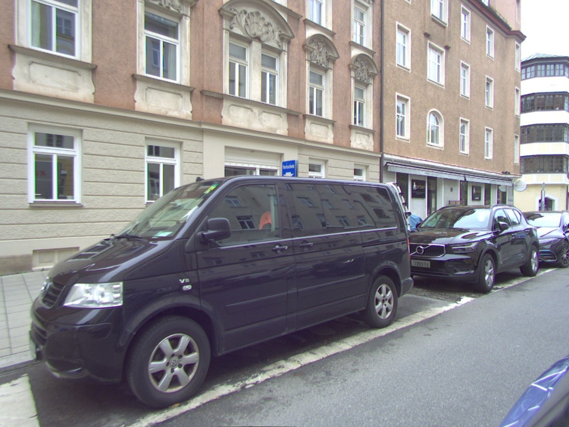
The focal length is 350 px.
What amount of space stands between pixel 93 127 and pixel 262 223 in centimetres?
655

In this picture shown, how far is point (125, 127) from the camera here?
8.84 meters

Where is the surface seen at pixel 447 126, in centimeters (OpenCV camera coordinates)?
(927, -476, 2082)

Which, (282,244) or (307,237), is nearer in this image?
(282,244)

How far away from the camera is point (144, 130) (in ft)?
30.1

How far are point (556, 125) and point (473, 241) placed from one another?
4401 centimetres

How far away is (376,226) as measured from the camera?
15.8 feet

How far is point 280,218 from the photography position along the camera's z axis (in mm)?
3692

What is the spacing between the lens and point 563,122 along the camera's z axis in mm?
39013

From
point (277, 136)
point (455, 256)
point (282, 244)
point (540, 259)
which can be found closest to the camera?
point (282, 244)

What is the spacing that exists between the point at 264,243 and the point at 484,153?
986 inches

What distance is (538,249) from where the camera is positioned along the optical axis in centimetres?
876

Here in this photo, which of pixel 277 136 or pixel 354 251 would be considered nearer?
pixel 354 251

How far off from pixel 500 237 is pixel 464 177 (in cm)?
1577

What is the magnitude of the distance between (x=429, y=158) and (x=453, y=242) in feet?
44.0

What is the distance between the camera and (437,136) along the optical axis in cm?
2094

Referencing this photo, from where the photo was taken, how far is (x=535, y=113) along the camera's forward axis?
39.3m

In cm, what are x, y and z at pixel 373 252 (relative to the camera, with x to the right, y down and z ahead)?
(114, 47, 463)

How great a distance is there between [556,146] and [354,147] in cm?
3523

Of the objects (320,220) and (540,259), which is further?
(540,259)

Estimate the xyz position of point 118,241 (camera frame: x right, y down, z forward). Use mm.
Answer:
(-1592, 255, 3276)

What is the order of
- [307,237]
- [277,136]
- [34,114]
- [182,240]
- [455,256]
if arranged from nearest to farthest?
1. [182,240]
2. [307,237]
3. [455,256]
4. [34,114]
5. [277,136]

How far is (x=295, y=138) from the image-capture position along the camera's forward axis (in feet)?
41.2
